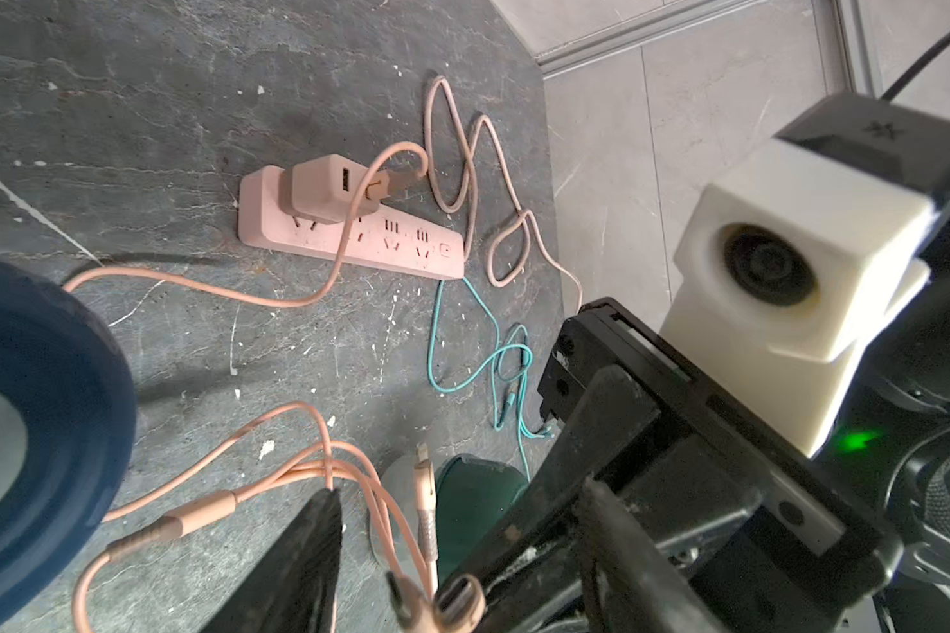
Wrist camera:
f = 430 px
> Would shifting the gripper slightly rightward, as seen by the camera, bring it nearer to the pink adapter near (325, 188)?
No
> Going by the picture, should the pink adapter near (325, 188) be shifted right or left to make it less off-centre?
Right
